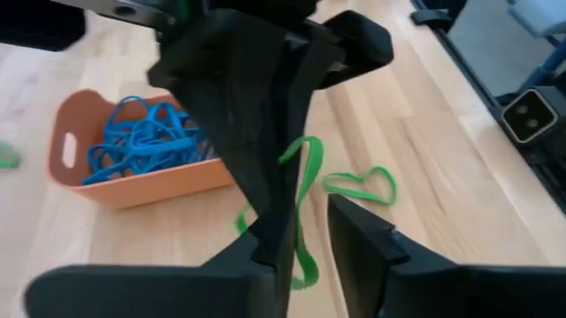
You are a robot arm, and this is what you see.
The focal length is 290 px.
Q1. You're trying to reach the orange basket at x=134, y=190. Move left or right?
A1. Left

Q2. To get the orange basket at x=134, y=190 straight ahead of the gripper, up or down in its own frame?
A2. Down

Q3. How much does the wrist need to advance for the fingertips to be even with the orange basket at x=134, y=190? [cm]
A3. Approx. 10.0 cm

